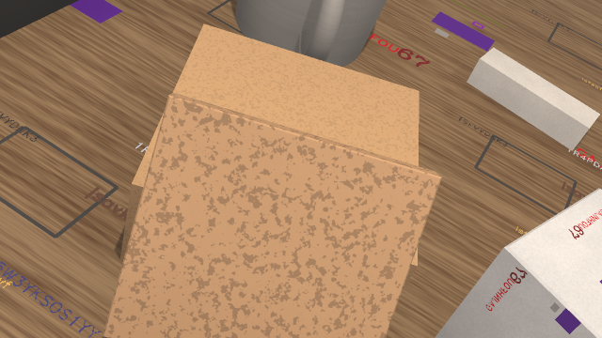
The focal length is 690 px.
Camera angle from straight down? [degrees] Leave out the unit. 47
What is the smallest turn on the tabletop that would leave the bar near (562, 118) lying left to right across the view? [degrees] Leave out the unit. 38
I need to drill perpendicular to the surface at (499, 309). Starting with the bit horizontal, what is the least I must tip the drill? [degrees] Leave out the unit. 0
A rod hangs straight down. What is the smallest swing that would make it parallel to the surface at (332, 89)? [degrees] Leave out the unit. 90
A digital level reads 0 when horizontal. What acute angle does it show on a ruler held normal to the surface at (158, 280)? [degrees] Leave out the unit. 33
